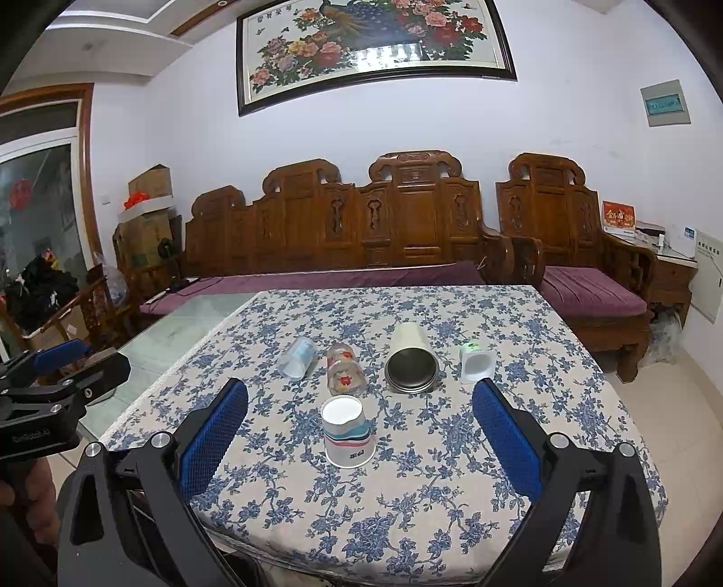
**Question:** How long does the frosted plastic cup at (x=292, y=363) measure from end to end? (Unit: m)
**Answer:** about 0.089 m

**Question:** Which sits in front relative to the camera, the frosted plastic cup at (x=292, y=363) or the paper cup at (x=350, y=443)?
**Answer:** the paper cup

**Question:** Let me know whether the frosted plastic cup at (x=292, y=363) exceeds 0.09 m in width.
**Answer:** no

